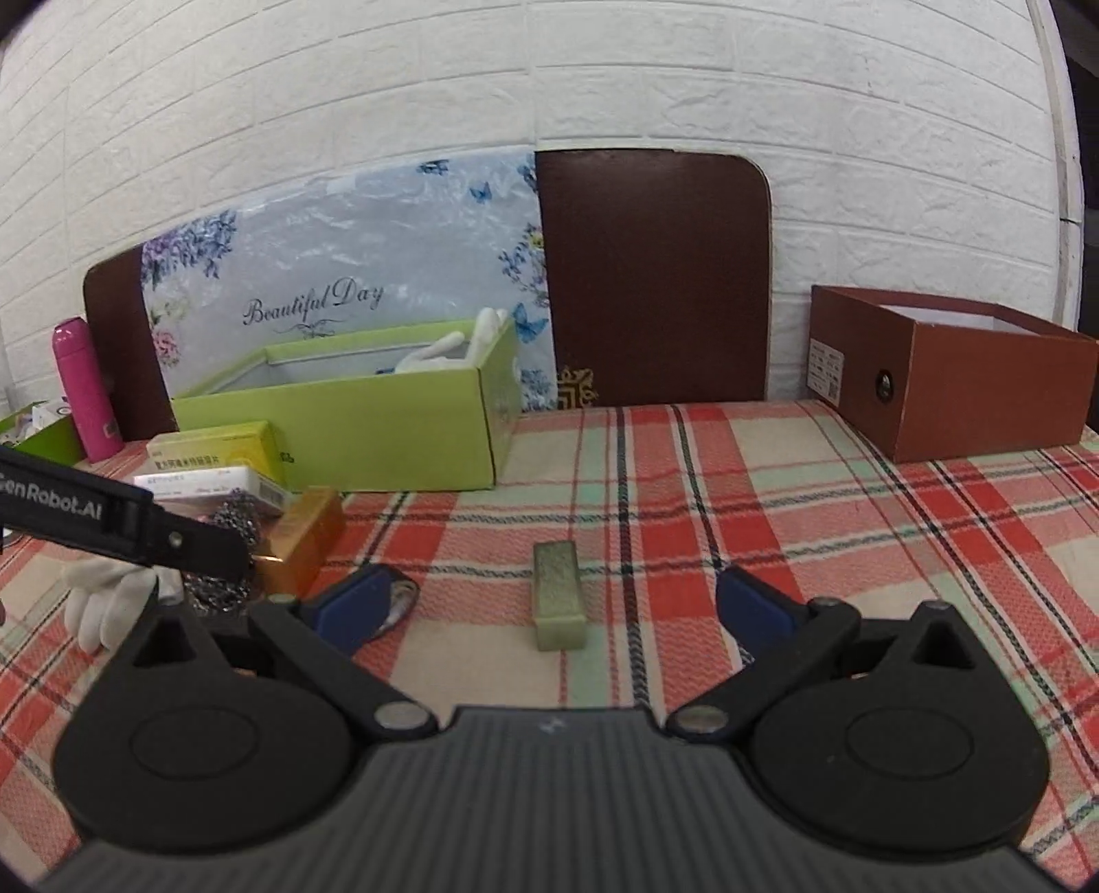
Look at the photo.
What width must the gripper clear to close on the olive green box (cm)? ~2.4cm
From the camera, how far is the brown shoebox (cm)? ~29.3cm
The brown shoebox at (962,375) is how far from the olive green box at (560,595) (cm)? ~33.8cm
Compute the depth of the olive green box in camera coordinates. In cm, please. ~23.3cm
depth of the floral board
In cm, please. ~46.0cm
